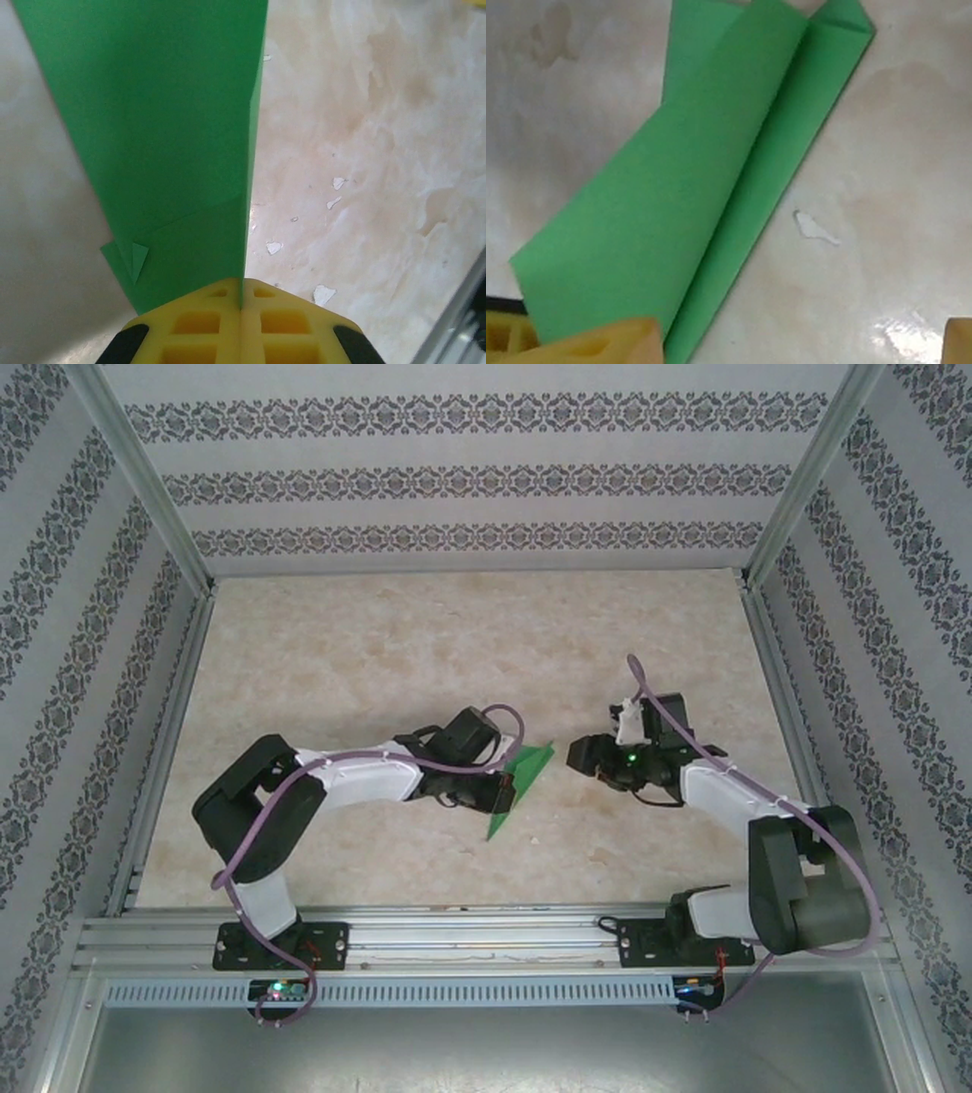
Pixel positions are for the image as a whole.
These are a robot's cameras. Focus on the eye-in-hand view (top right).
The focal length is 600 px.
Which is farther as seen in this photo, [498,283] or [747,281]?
[498,283]

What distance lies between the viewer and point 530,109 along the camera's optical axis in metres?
0.292

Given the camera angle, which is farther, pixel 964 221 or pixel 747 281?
pixel 747 281

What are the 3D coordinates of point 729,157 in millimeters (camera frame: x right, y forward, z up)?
(0, 155, 6)

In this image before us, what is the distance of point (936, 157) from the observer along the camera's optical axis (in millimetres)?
131

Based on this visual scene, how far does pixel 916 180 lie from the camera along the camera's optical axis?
0.136 m

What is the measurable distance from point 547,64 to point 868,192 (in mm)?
179

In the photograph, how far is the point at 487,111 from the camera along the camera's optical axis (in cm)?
33.3

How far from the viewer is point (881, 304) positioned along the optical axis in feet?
0.491

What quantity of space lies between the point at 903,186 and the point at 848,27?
4.1 centimetres

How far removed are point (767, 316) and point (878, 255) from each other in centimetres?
4.9

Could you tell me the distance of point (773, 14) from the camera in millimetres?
139

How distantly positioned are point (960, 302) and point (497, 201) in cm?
27.1

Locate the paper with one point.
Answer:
(724, 165)

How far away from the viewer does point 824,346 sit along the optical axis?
6.58 inches

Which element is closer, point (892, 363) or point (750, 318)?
point (892, 363)

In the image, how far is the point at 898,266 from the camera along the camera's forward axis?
0.144 meters

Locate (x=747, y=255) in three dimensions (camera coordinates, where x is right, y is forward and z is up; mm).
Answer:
(6, 184, -22)
